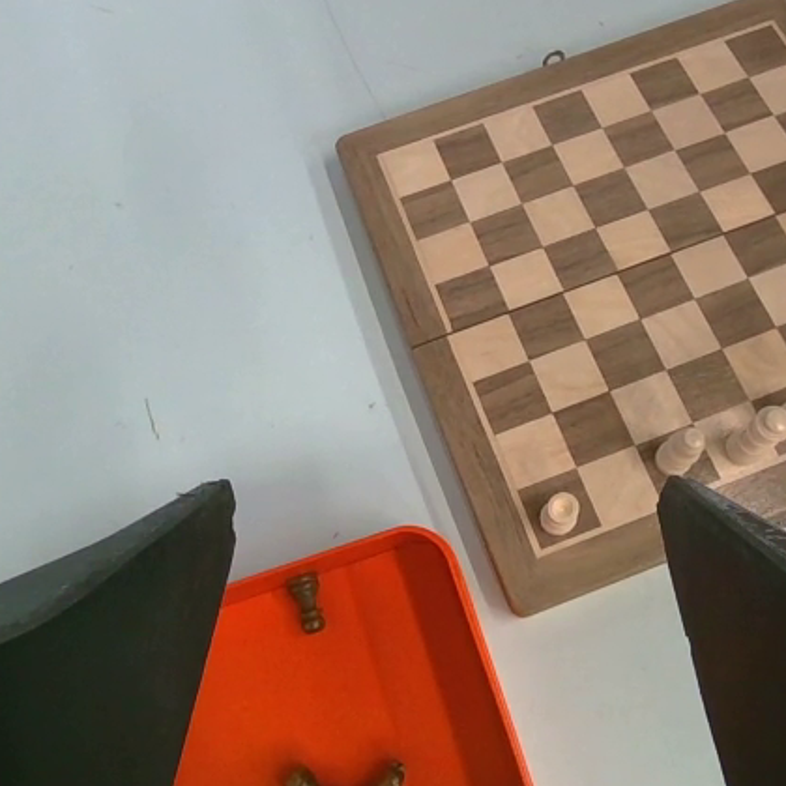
**I need the approach-axis distance from the fingertips to the board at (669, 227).
Options: 437 millimeters | 238 millimeters**
238 millimeters

**Which side would I find the board on relative to my fingers, left or right?
Options: right | left**
right

